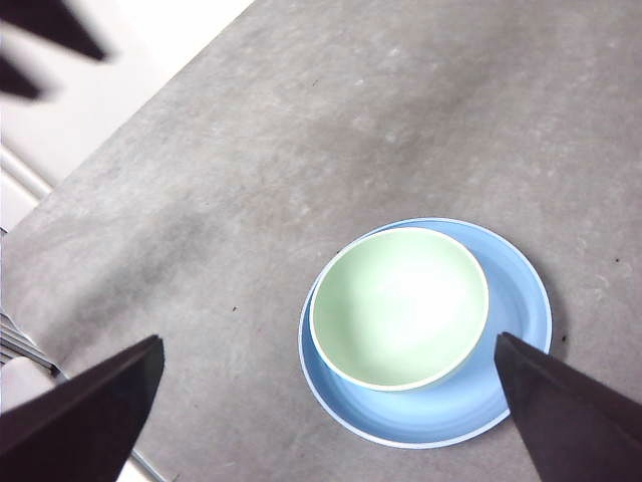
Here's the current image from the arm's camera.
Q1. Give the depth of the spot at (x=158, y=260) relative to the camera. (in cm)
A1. It's about 54.7 centimetres away.

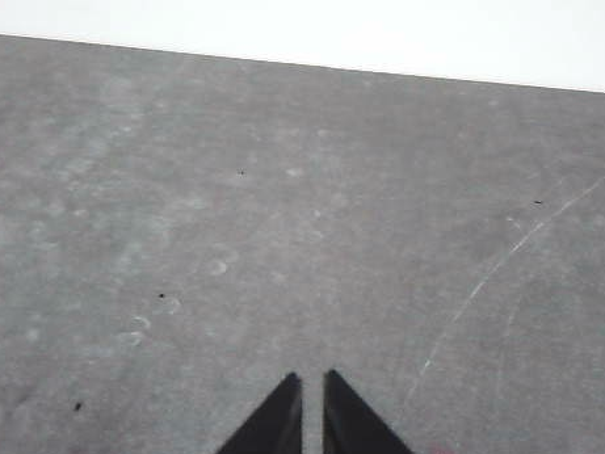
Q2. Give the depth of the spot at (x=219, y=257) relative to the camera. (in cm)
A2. It's about 35.8 centimetres away.

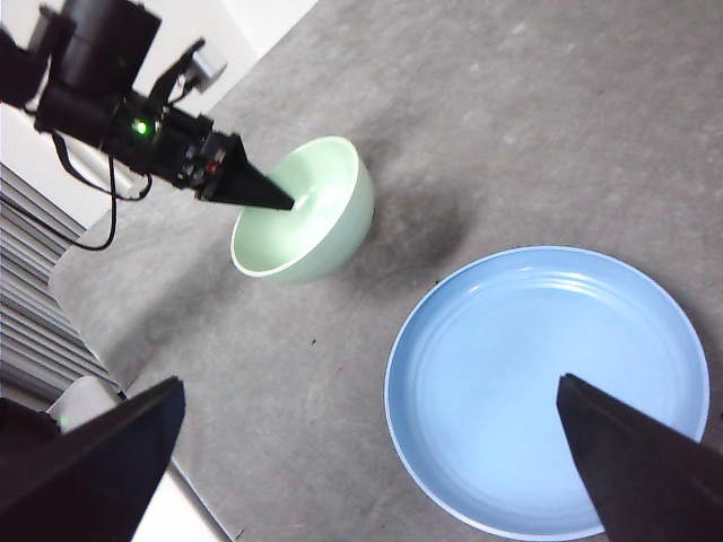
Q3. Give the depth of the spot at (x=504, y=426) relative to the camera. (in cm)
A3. It's about 33.6 centimetres away.

